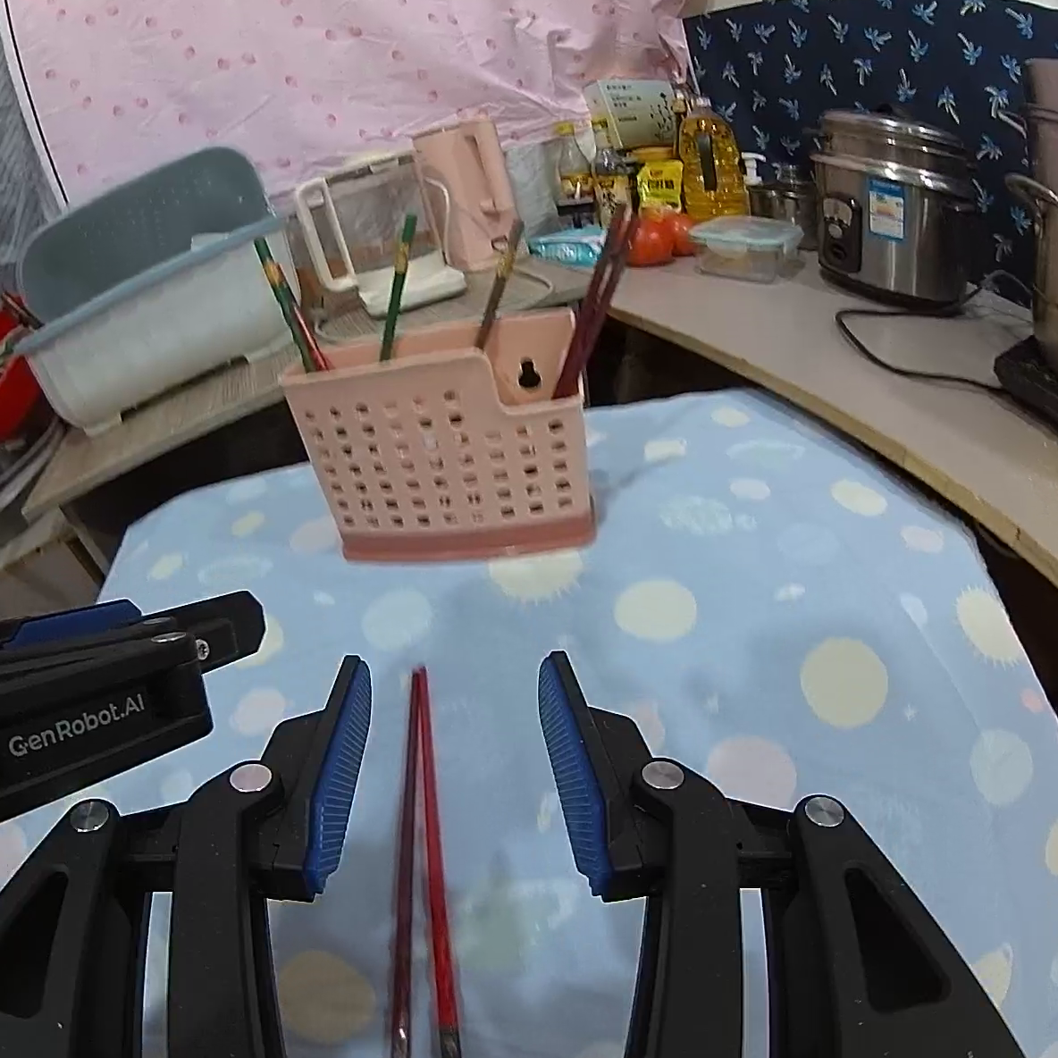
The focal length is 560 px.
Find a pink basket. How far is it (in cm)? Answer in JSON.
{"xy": [442, 453], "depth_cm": 33.7}
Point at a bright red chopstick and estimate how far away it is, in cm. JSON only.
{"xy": [432, 880], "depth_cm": 21.3}
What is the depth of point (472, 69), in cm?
73.4
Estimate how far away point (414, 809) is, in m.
0.247
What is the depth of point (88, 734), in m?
0.071
